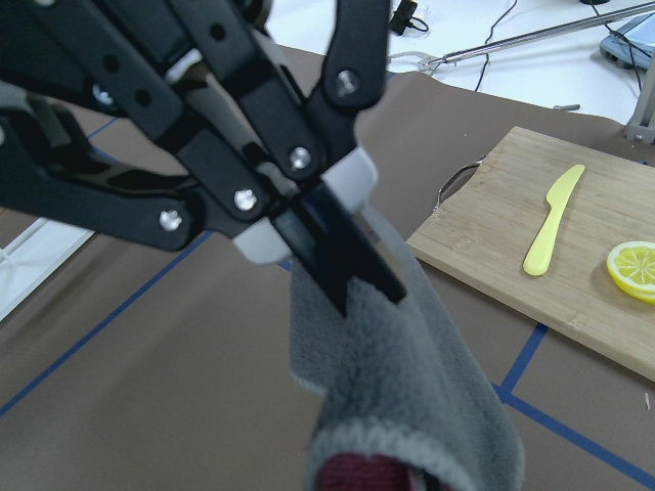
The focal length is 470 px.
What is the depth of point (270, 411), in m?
0.44
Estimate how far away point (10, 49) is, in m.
0.11
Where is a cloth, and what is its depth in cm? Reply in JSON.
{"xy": [399, 400], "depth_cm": 10.6}
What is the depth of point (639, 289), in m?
0.41
